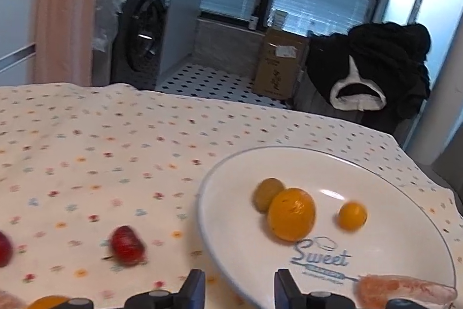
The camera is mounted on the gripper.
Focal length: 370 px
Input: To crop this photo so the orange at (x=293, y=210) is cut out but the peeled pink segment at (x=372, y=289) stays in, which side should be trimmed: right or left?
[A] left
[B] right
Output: A
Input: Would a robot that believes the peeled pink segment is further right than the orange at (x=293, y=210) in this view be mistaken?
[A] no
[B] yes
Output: A
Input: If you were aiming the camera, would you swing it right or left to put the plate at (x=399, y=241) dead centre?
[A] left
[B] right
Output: B
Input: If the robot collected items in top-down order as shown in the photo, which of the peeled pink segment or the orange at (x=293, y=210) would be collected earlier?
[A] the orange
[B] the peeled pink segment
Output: A
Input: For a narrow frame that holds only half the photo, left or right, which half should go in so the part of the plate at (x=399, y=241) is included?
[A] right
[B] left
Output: A
